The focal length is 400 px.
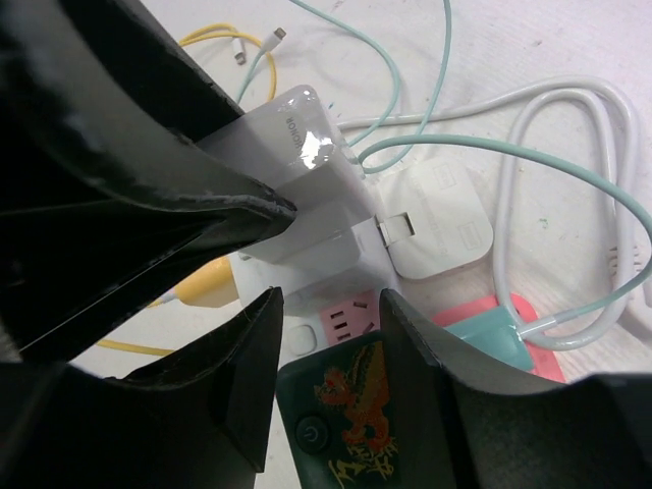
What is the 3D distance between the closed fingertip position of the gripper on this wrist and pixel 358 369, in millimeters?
31

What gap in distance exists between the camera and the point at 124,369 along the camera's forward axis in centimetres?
29.9

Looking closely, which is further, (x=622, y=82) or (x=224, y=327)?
(x=622, y=82)

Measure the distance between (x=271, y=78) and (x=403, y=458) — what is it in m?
0.284

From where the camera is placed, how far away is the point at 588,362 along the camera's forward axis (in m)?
0.203

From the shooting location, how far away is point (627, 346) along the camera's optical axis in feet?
0.651

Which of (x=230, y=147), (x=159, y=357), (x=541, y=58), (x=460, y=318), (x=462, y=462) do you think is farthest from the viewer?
(x=159, y=357)

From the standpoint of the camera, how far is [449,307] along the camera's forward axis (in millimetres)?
229

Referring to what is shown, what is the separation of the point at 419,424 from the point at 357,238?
95 mm

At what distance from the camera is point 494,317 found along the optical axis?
0.525ft

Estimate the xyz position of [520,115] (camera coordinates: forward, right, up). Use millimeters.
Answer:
(238, 111, 81)

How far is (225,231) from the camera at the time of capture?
0.105m

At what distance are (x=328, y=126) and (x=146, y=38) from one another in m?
0.050

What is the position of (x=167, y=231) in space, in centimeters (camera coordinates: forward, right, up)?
(8.8, -3.7, 0.4)

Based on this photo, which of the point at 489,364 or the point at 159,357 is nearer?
the point at 489,364

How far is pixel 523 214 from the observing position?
22.8 cm

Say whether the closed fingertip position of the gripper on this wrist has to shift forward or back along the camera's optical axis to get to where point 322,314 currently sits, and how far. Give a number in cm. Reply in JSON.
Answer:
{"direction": "forward", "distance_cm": 6.7}

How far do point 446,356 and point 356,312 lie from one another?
0.129m

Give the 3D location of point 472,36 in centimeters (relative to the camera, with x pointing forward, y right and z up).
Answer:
(25.9, 9.0, 14.0)

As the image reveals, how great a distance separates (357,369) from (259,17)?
298mm

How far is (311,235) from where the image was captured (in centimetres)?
16.0

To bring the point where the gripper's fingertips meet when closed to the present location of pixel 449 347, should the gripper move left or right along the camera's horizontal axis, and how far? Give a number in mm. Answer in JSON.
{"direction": "right", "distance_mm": 27}

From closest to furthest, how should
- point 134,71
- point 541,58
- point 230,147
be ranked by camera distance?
point 134,71, point 230,147, point 541,58

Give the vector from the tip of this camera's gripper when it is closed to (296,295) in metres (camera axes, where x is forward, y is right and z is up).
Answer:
(0.028, -0.015, -0.002)

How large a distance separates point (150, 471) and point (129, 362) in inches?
11.18

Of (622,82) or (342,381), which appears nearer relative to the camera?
(342,381)

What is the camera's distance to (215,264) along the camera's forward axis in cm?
20.1
